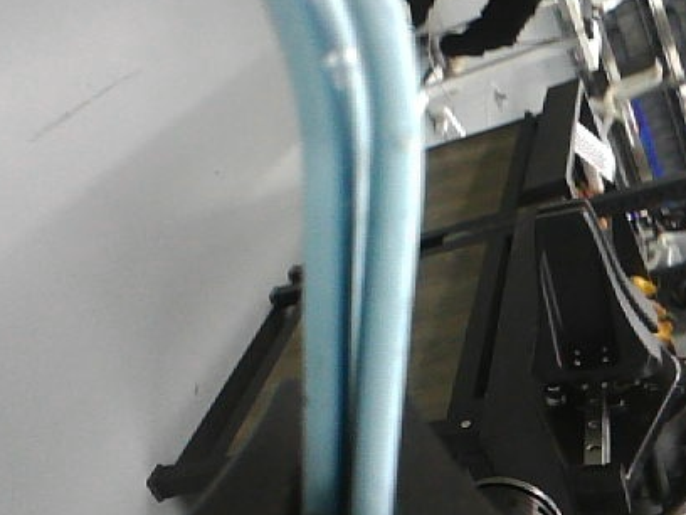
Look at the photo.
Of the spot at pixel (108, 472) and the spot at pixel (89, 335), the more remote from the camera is the spot at pixel (108, 472).
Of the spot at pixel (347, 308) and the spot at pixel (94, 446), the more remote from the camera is the spot at pixel (94, 446).
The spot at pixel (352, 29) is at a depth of 8.0 cm.
